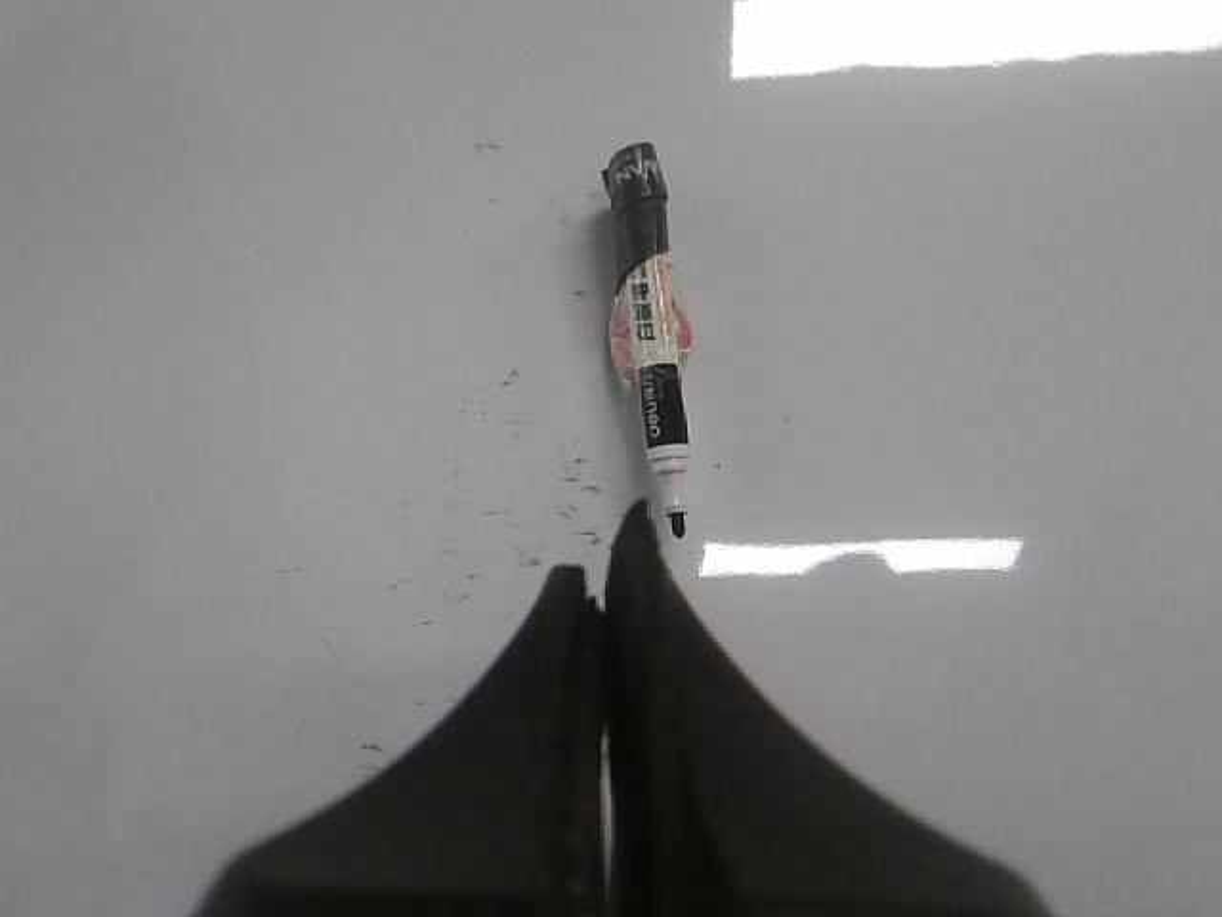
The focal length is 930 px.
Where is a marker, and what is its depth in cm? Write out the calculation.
Pixel: (652, 333)
Endpoints: (643, 144), (655, 474)
Size in the image = √((655 − 643)² + (474 − 144)²) = 330 px
Actual size ≈ 11.5 cm
Distance from the camera = focal length × actual size / size in the image = 930 × 11.5 / 330 = 32.4 cm
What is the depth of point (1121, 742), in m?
0.312
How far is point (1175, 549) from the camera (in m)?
0.324
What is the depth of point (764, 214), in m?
0.351
